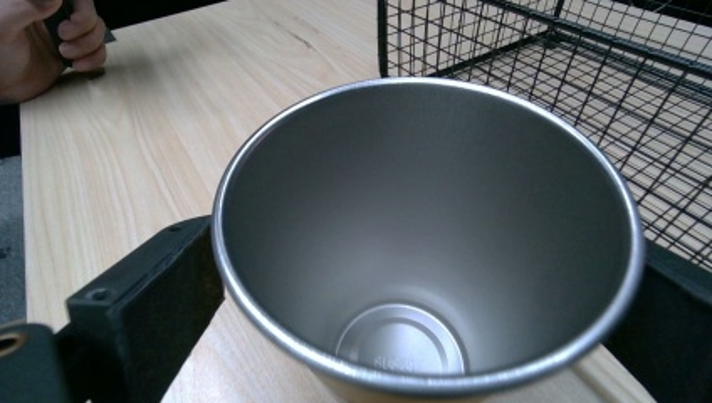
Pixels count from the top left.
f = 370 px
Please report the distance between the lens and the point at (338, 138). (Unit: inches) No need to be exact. Seen from the camera, the point at (338, 138) lies at a depth of 4 inches.
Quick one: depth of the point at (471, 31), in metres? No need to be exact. Along the camera's viewing axis, the point at (471, 31) is 0.38 metres out.
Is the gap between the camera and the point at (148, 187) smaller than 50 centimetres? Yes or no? yes
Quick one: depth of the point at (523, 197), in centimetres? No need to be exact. The point at (523, 197) sits 10 centimetres from the camera.
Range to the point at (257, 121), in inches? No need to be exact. The point at (257, 121) has a depth from the camera of 11 inches.
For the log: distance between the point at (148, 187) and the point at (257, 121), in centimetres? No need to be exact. A straight line from the point at (148, 187) to the point at (257, 121) would be 9 centimetres long.
